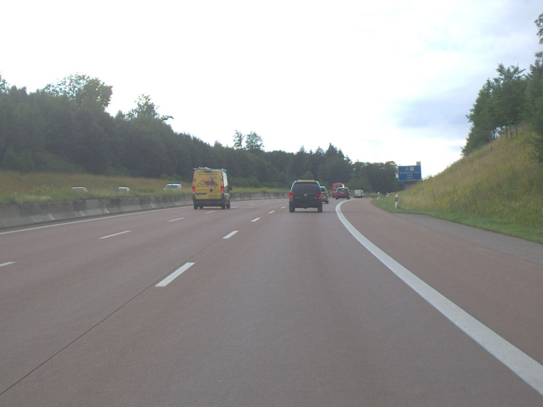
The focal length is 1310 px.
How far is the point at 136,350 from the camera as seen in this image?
12043 mm

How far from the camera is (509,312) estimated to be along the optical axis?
15.7m

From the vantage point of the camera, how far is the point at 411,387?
9.92 m

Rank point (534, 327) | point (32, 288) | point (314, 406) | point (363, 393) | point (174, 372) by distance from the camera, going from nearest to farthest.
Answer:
point (314, 406) → point (363, 393) → point (174, 372) → point (534, 327) → point (32, 288)

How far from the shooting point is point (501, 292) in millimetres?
18484

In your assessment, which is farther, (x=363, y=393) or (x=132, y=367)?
(x=132, y=367)

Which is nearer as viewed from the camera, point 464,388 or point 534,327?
point 464,388

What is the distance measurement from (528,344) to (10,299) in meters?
7.40

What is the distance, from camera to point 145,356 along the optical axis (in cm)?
1171

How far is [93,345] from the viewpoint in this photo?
1238cm

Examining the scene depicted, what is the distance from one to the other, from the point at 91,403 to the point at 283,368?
227 cm

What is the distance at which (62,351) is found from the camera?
1189 centimetres

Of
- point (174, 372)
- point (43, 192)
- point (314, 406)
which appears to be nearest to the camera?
point (314, 406)

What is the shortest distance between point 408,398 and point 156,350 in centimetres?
326

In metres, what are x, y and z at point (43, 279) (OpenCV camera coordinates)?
(-3.54, 1.18, 20.47)

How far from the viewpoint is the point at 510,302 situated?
1708cm

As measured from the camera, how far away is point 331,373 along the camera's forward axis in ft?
34.9

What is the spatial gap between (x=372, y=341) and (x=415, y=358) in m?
1.13

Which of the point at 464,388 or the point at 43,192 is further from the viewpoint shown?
the point at 43,192

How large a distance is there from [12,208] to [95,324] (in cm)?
3251

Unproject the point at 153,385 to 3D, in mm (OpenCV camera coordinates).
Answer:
(-897, 1377, 10040)

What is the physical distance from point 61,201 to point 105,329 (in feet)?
135

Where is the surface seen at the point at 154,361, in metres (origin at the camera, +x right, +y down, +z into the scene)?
(-1.00, 1.35, 11.33)
